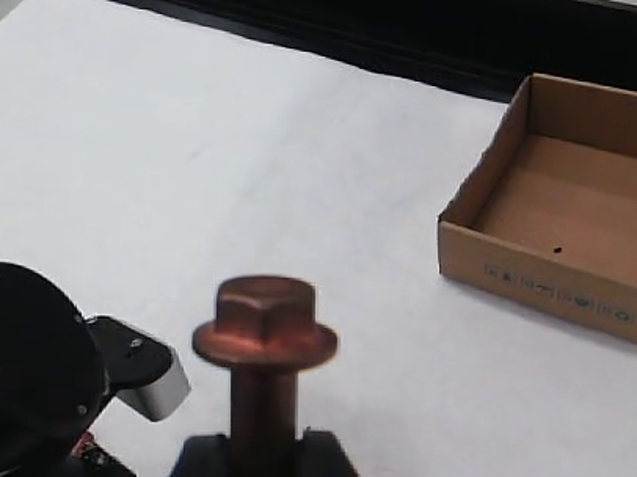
- the spot at x=615, y=411 or the spot at x=388, y=215 farther away: The spot at x=388, y=215.
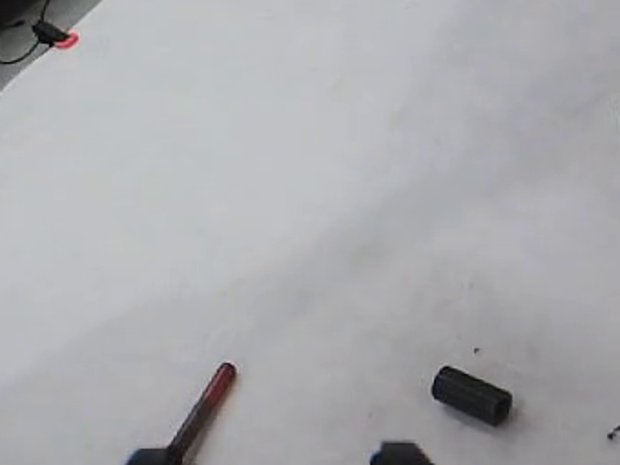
- the spot at x=99, y=451 or the spot at x=103, y=112 farther away: The spot at x=103, y=112.
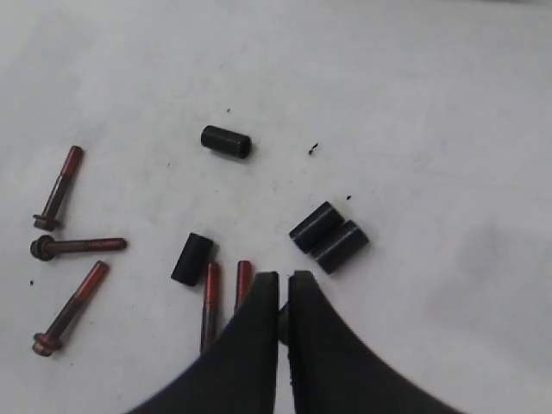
- the spot at x=235, y=375 or the spot at x=299, y=220 farther away: The spot at x=299, y=220.
